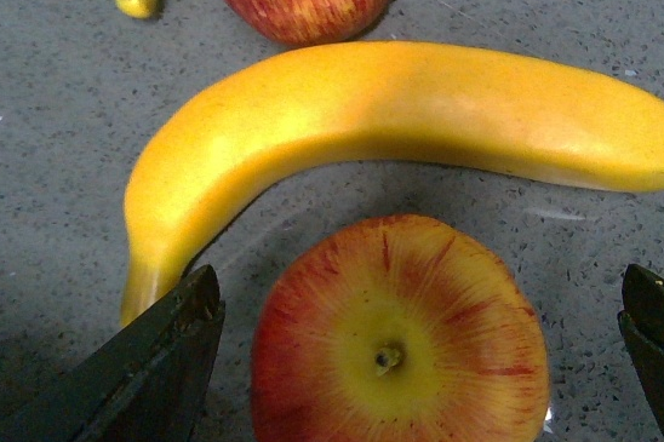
Operator: Work out how far left or right the apple seen at <399, 344> is from the claw. Use centimeters. Tell me briefly.
Robot: Approximately 0.3 centimetres left.
Operator: what depth is the apple seen at <399, 344> at
Use centimeters. Answer in a sentence.
Robot: The camera is 9.7 centimetres from the apple seen at <399, 344>.
